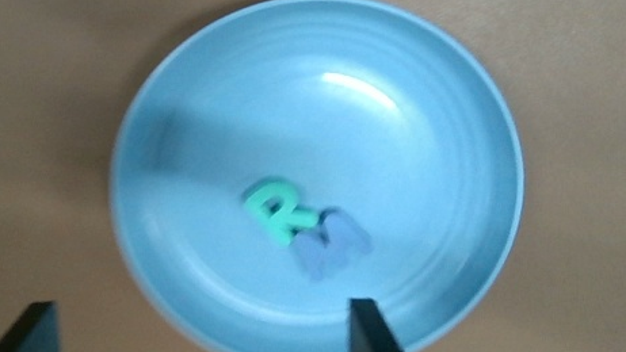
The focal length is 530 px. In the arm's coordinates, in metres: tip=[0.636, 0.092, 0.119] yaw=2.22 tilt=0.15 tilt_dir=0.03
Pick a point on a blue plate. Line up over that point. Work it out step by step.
Blue plate: pixel (319, 156)
Where the gripper would land: (234, 182)
Error right in the picture ≈ 0.044 m
Error up in the picture ≈ 0.015 m
Picture right, in the arm's axes = (cos(yaw), sin(yaw)) = (cos(2.22), sin(2.22)) = (-0.605, 0.797)
Picture up, in the arm's axes = (-sin(yaw), cos(yaw)) = (-0.797, -0.605)
Move = error right × picture right + error up × picture up = 0.044 × (-0.605, 0.797) + 0.015 × (-0.797, -0.605) = (-0.039, 0.026) m
New position = tip + move = (0.636, 0.092) + (-0.039, 0.026) = (0.597, 0.118) m
Length of the move = √((-0.039)² + 0.026²) = 0.047 m
Lined up to begin with (within 0.02 m)? 0.047 ≥ 0.02, so no
